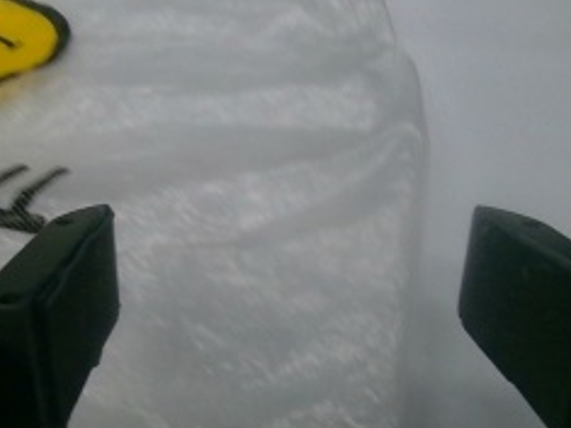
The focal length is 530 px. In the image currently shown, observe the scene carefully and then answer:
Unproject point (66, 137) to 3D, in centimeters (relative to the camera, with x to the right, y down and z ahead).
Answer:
(-7.4, -2.6, 17.3)

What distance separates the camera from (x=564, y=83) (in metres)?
0.175

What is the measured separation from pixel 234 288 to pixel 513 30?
138 millimetres

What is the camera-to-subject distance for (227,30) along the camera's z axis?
202 millimetres

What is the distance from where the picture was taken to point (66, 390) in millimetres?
69

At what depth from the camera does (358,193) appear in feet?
0.493

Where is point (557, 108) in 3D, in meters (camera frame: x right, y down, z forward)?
(0.083, -0.033, 0.169)

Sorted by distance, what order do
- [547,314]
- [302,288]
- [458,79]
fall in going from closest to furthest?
[547,314] < [302,288] < [458,79]

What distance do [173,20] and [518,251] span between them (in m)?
0.168

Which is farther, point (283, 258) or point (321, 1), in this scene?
point (321, 1)

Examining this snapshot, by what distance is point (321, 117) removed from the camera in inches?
6.65

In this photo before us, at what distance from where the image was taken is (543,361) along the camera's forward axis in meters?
0.083

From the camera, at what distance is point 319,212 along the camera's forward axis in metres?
0.147

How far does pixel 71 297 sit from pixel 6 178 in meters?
0.111

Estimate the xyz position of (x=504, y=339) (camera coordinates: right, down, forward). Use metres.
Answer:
(0.036, 0.021, 0.091)

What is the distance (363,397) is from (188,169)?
0.085 meters

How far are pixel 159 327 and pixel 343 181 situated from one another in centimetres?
6.5

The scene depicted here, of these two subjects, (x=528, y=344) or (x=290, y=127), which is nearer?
(x=528, y=344)

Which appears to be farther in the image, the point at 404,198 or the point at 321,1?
the point at 321,1

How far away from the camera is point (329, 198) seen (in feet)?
0.493

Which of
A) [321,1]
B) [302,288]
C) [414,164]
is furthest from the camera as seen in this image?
[321,1]

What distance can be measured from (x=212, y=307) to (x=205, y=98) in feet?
0.263

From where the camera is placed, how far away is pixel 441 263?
13.7 centimetres
